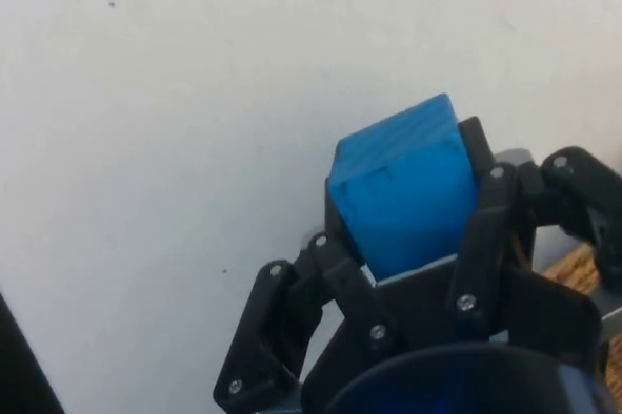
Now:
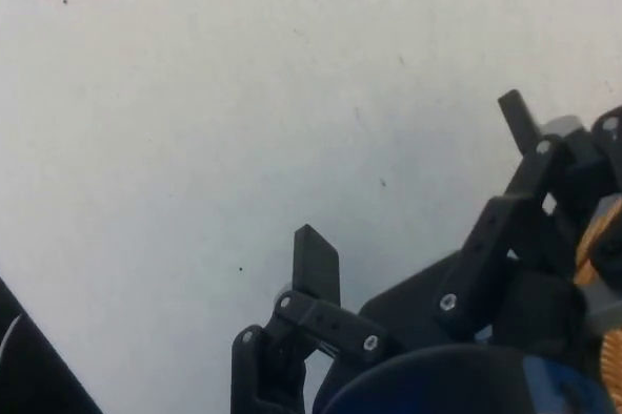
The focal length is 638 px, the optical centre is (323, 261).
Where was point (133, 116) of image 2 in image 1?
[150, 118]
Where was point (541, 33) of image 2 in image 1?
[522, 108]
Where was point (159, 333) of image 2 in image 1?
[131, 322]
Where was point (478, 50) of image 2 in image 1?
[469, 114]
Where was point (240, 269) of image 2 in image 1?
[224, 271]
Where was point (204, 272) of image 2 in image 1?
[188, 270]
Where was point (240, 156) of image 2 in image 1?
[245, 169]
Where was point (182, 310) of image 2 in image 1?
[159, 303]
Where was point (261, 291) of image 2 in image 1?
[239, 294]
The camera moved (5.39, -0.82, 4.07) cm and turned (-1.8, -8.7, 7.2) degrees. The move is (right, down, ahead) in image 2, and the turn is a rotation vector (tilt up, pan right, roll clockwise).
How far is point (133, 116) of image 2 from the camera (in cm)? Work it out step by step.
Match in image 1: (150, 118)
Lens distortion: small
Corrected for the turn = (150, 118) rotated by (1.8, 8.7, -7.2) degrees = (232, 118)
Disparity in x = 232 − 133 = 99 px
Pixels from centre = 232 − 323 = -91 px
Depth = (focal length × move right − pixels from centre × move ahead) ÷ disparity = (638 × 5.39 − (-91) × 4.07) ÷ 99 = (3438.82 − (-370.37)) ÷ 99 = 3809.19 ÷ 99 = 38.5 cm
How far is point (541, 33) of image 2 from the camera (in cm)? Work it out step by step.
Match in image 1: (522, 108)
Lens distortion: small
Corrected for the turn = (522, 108) rotated by (1.8, 8.7, -7.2) degrees = (612, 45)
Disparity in x = 612 − 541 = 71 px
Pixels from centre = 612 − 323 = 289 px
Depth = (focal length × move right − pixels from centre × move ahead) ÷ disparity = (638 × 5.39 − 289 × 4.07) ÷ 71 = (3438.82 − 1176.23) ÷ 71 = 2262.59 ÷ 71 = 31.9 cm
